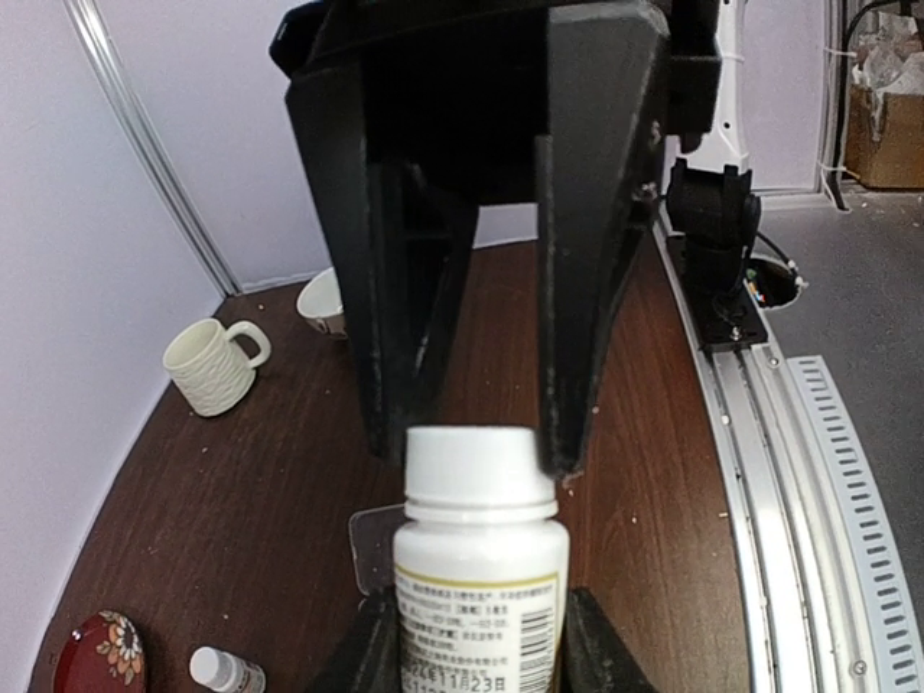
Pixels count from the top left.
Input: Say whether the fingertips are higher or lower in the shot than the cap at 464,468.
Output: Lower.
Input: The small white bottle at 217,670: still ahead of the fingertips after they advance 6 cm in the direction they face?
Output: Yes.
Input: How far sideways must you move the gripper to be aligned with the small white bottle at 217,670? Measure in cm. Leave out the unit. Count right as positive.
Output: -18.3
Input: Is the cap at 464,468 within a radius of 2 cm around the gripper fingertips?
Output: No.
